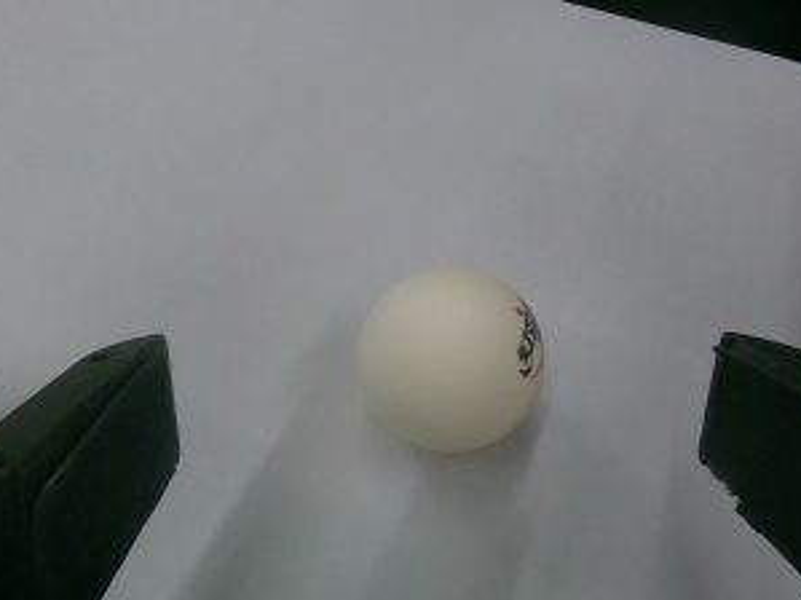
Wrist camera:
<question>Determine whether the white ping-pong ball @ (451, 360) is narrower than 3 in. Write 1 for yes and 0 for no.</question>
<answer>1</answer>
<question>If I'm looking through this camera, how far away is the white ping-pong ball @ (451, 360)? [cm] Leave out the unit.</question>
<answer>11.0</answer>
